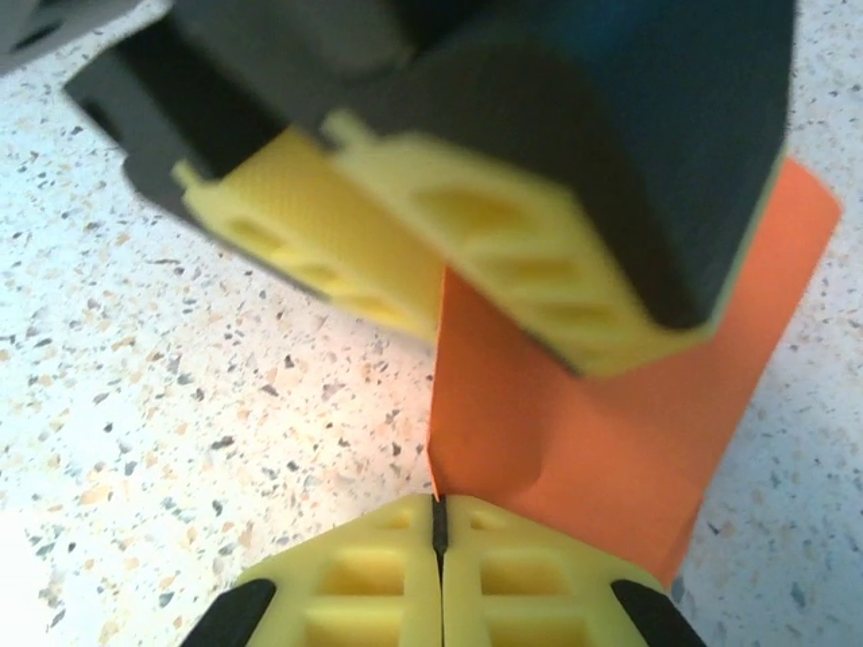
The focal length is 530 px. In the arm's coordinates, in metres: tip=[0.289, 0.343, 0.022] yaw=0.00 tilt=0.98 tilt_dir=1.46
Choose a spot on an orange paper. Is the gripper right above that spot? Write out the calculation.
Orange paper: pixel (607, 461)
Spot straight below the gripper: (430, 536)
Gap right in the picture ≈ 0.037 m
Gap up in the picture ≈ 0.015 m
Picture right, in the arm's axes = (cos(yaw), sin(yaw)) = (cos(0.00), sin(0.00)) = (1.000, 0.000)
Picture up, in the arm's axes = (-sin(yaw), cos(yaw)) = (0.000, 1.000)
Move = gap right * picture right + gap up * picture up = 0.037 * (1.000, 0.000) + 0.015 * (0.000, 1.000) = (0.037, 0.015) m
Target = tip + move = (0.289, 0.343) + (0.037, 0.015) = (0.326, 0.358) m
Distance to move = sqrt(0.037^2 + 0.015^2) = 0.040 m
Lined up (within 0.02 m)? 0.040 >= 0.02, so no
